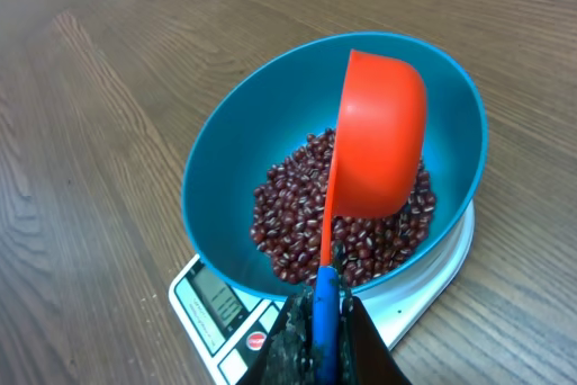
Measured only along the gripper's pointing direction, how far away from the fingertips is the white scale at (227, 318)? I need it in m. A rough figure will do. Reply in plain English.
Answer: Projected onto the approach axis, the distance from the fingertips to the white scale at (227, 318) comes to 0.12 m.
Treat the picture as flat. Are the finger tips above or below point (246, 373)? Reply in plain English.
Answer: In the picture, the finger tips are above point (246, 373).
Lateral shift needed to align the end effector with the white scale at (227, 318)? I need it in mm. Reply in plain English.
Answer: Compared with the fingertips, the white scale at (227, 318) sits off to the side by 75 mm left.
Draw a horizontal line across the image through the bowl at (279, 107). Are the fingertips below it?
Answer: Yes.
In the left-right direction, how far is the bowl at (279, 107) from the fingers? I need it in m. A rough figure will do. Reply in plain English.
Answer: For the fingers to line up with the bowl at (279, 107), the hand should shift 0.04 m left.
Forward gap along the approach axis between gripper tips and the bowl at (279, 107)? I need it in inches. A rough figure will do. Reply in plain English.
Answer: Depth-wise, along the approach, the bowl at (279, 107) lies in front of the fingers by 7 in.
